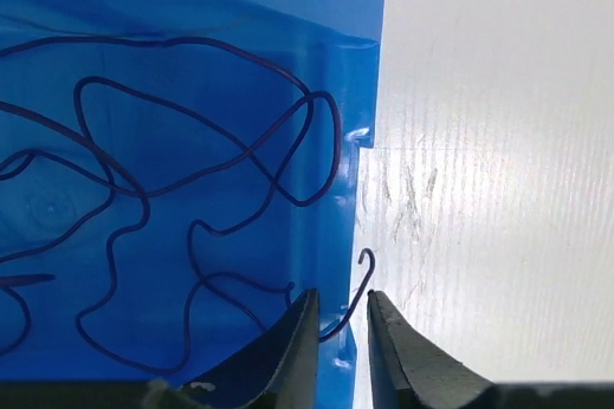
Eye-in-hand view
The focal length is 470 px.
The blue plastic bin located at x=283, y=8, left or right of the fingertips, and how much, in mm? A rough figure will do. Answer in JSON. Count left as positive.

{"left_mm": 10}

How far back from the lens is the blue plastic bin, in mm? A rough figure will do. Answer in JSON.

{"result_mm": 91}

